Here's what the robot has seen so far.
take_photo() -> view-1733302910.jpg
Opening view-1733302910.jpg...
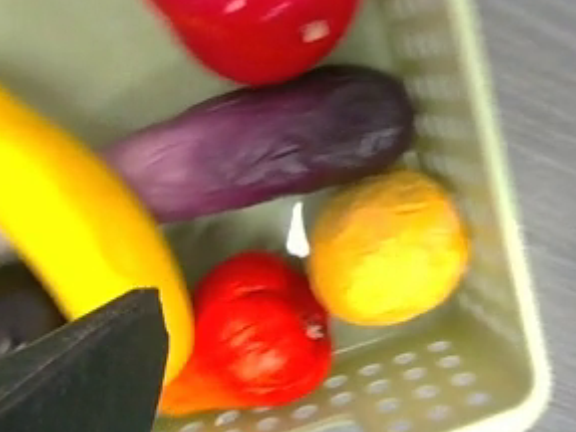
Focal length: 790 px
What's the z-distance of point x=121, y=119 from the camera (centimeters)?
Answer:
approx. 30.8 cm
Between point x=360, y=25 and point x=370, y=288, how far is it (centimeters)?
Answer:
approx. 10.8 cm
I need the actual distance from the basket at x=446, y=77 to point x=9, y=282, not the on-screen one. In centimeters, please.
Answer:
approx. 15.6 cm
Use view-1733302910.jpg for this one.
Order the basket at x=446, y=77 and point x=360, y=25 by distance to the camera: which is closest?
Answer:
the basket at x=446, y=77
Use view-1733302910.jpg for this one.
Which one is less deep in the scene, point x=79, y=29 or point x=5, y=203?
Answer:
point x=5, y=203
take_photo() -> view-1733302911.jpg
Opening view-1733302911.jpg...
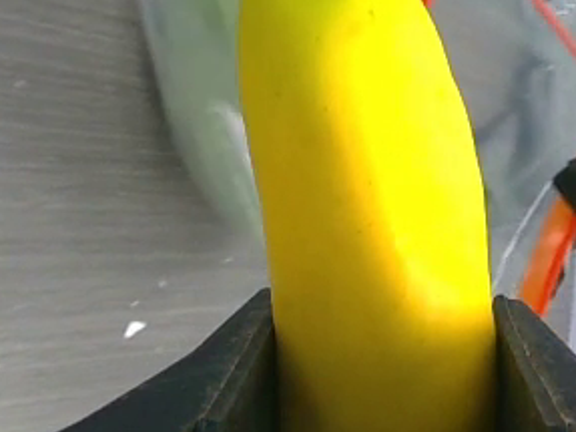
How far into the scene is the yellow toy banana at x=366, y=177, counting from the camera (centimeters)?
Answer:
approx. 10.4 cm
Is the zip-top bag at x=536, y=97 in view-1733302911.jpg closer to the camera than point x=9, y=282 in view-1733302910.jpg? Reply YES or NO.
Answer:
NO
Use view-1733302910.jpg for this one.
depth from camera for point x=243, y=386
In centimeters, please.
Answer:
approx. 27.6 cm
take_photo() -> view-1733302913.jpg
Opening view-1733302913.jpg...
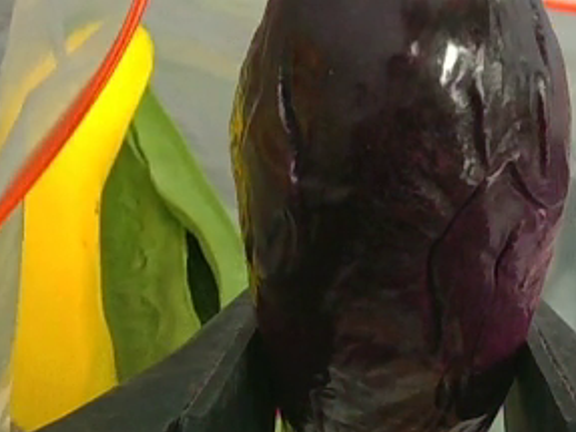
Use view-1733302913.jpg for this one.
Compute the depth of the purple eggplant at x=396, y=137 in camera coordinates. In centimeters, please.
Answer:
approx. 7.8 cm
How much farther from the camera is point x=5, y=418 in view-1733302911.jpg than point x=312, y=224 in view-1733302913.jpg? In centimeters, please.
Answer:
28.2 cm
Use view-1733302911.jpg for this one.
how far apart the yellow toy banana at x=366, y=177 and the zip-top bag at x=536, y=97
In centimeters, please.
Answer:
approx. 58.7 cm
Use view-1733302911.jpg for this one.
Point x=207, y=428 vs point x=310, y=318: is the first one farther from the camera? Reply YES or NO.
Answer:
NO
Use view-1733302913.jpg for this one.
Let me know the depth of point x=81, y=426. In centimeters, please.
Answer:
approx. 8.7 cm
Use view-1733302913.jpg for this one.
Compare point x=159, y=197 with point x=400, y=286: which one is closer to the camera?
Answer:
point x=400, y=286
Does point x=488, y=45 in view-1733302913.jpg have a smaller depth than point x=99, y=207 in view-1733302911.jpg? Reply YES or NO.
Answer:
YES
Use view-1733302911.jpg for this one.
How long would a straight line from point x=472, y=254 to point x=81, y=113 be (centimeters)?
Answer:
approx. 30.5 cm
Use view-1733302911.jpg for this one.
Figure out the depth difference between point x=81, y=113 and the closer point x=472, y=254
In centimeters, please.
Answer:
approx. 27.4 cm
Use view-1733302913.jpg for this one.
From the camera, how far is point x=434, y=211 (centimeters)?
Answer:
approx. 8.3 cm
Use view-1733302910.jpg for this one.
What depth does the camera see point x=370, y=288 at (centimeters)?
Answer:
approx. 26.7 cm
